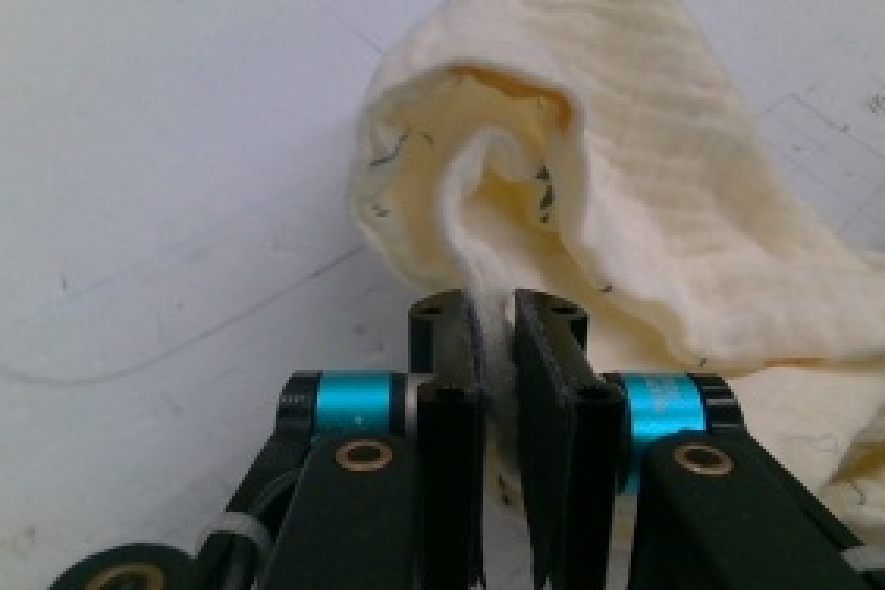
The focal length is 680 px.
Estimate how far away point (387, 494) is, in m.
0.07
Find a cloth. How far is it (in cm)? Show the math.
Position in the image: (563, 174)
Edges: (404, 42), (872, 532)
Span in the image = √((872 - 404)² + (532 - 42)²) = 678 px
Physical span ≈ 13.0 cm
Depth = focal length × physical span / span in the image = 680 × 13.0 / 678 = 13.0 cm
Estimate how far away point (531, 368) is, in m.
0.09
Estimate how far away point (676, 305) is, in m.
0.13
